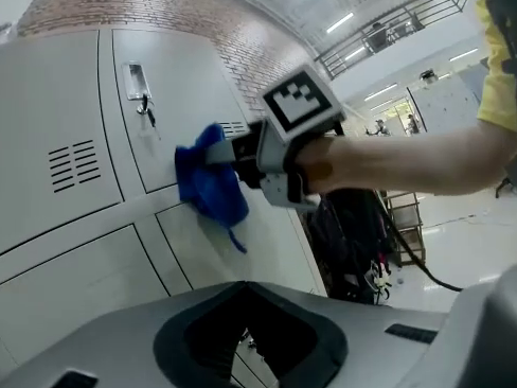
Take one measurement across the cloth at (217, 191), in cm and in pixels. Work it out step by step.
Actual size ≈ 8.6 cm
Edge pixels: (185, 202), (239, 184)
Size in pixels = √((239 - 185)² + (202 - 184)²) = 57 px
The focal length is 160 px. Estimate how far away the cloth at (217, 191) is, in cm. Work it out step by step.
Depth = focal length · actual size / size in pixels = 160 · 8.6 / 57 = 24.1 cm
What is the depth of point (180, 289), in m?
0.196
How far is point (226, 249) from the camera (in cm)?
25.5
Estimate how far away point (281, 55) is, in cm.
189.8
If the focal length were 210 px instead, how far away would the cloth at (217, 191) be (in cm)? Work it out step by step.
Depth = focal length · actual size / size in pixels = 210 · 8.6 / 57 = 31.7 cm
